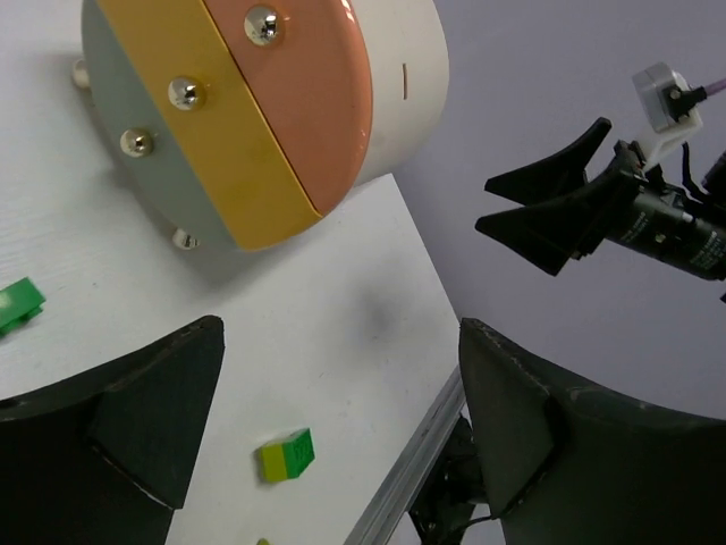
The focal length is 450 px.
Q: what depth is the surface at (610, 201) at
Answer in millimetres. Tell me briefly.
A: Roughly 325 mm.
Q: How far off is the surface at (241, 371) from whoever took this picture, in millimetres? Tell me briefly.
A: Close to 422 mm.
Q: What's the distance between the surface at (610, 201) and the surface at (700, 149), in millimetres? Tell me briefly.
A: My estimate is 376 mm.
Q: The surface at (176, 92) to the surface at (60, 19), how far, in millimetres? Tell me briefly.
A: That's roughly 196 mm.
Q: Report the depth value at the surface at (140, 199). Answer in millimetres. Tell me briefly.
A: Roughly 390 mm from the viewpoint.
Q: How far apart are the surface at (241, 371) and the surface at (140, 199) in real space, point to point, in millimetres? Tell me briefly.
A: They're about 181 mm apart.
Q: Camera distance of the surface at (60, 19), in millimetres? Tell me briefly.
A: Its depth is about 376 mm.
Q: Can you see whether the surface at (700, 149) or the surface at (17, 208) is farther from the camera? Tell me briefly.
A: That would be the surface at (700, 149).
